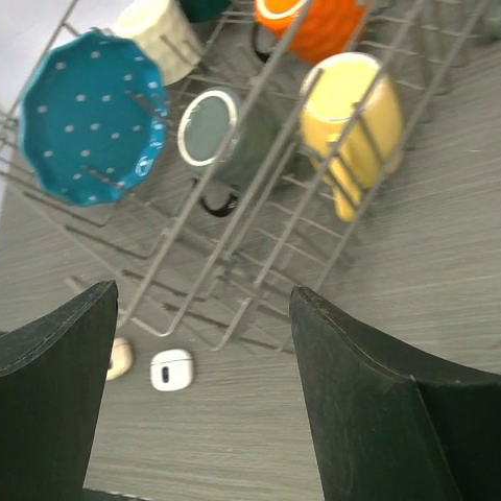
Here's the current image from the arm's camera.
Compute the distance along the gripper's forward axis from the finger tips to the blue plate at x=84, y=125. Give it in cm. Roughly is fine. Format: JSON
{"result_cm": 32}
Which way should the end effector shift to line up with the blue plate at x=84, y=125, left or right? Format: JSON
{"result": "left"}
